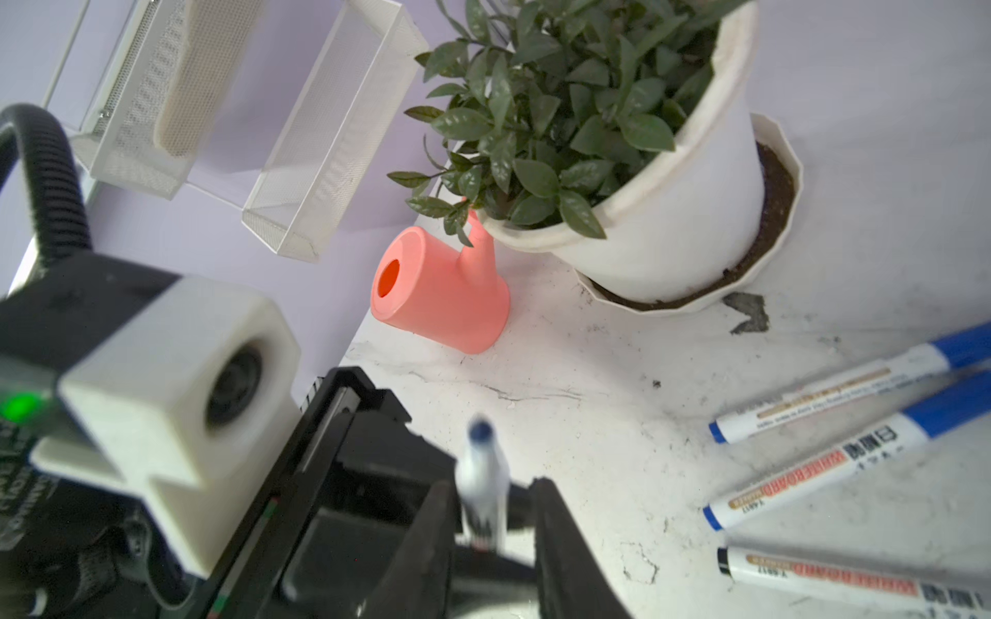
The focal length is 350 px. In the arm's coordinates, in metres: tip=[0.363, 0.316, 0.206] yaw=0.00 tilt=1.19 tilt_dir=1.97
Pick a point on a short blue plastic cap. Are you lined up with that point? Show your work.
Short blue plastic cap: pixel (480, 433)
Spot straight below the gripper: (486, 498)
Gap right in the image ≈ 0.018 m
Gap up in the image ≈ 0.010 m
Image right, in the arm's axes = (cos(yaw), sin(yaw)) = (cos(0.00), sin(0.00)) = (1.000, 0.000)
Image up, in the arm's axes = (-sin(yaw), cos(yaw)) = (0.000, 1.000)
Move = gap right × image right + gap up × image up = 0.018 × (1.000, 0.000) + 0.010 × (0.000, 1.000) = (0.018, 0.010) m
Target = tip + move = (0.363, 0.316) + (0.018, 0.010) = (0.381, 0.326) m
Length of the move = √(0.018² + 0.010²) = 0.021 m
Lined up (within 0.02 m)? 0.021 ≥ 0.02, so no
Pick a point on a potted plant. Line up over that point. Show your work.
Potted plant: pixel (593, 125)
Spot straight below the gripper: (486, 498)
Gap right in the image ≈ 0.046 m
Gap up in the image ≈ 0.128 m
Image right, in the arm's axes = (cos(yaw), sin(yaw)) = (cos(0.00), sin(0.00)) = (1.000, 0.000)
Image up, in the arm's axes = (-sin(yaw), cos(yaw)) = (0.000, 1.000)
Move = gap right × image right + gap up × image up = 0.046 × (1.000, 0.000) + 0.128 × (0.000, 1.000) = (0.046, 0.128) m
Target = tip + move = (0.363, 0.316) + (0.046, 0.128) = (0.409, 0.444) m
Length of the move = √(0.046² + 0.128²) = 0.136 m
Already lined up (within 0.02 m)? 0.136 ≥ 0.02, so no
